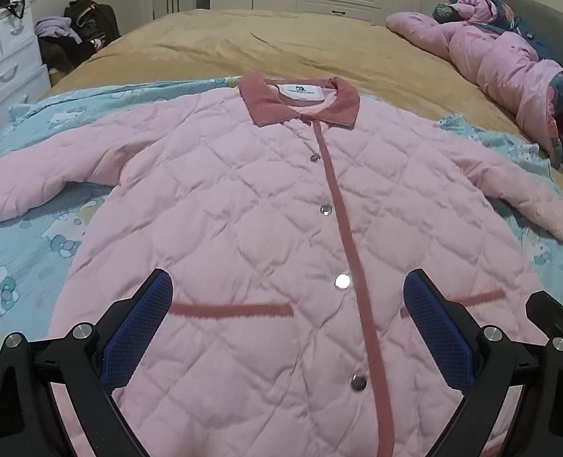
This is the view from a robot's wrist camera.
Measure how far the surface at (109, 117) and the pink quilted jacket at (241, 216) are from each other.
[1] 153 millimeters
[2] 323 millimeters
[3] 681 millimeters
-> 2
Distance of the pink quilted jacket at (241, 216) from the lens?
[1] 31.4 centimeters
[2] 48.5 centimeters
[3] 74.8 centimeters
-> 1
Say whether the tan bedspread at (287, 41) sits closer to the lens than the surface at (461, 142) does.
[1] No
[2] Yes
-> 1
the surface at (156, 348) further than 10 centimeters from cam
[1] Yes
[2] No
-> 1
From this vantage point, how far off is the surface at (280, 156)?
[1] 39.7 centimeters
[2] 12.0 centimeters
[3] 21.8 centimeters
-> 1
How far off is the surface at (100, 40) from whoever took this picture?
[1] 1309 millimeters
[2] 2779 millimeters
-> 1
